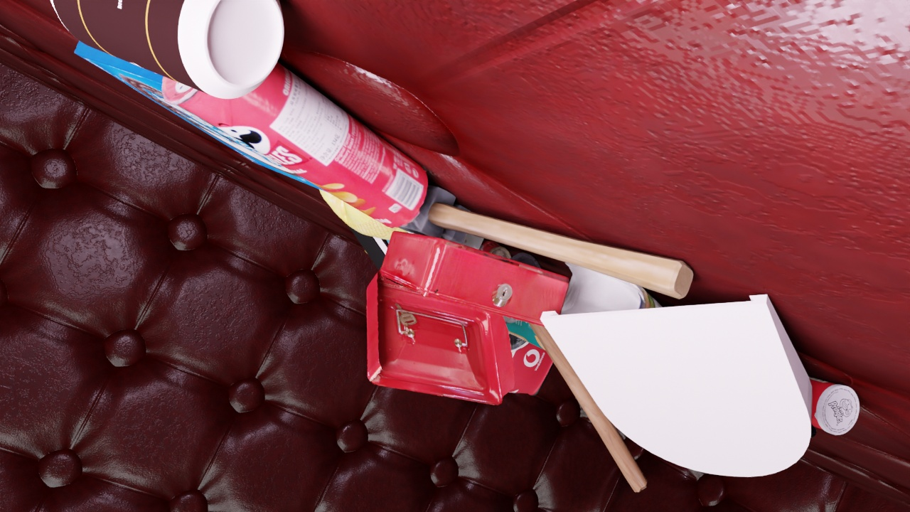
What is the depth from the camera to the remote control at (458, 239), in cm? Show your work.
Opposite edges: (442, 235), (481, 247)
Actual span parallel to the image plane ≈ 4.9 cm
Span in the image = √((481 − 442)² + (247 − 235)²) = 41 px
Focal length ≈ 650 px
Depth = focal length × actual span / span in the image = 650 × 4.9 / 41 = 77.7 cm
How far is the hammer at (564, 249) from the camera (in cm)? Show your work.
Opposite edges: (419, 208), (692, 280)
Actual span parallel to the image plane ≈ 26.4 cm
Span in the image = √((692 − 419)² + (280 − 208)²) = 282 px
Depth = focal length × actual span / span in the image = 650 × 26.4 / 282 = 60.9 cm
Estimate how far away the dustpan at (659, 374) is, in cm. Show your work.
Opposite edges: (541, 315), (808, 444)
Actual span parallel to the image plane ≈ 28.2 cm
Span in the image = √((808 − 541)² + (444 − 315)²) = 297 px
Depth = focal length × actual span / span in the image = 650 × 28.2 / 297 = 61.7 cm
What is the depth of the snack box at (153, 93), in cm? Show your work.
Opposite edges: (80, 42), (317, 186)
Actual span parallel to the image plane ≈ 27.6 cm
Span in the image = √((317 − 80)² + (186 − 42)²) = 277 px
Depth = focal length × actual span / span in the image = 650 × 27.6 / 277 = 64.8 cm
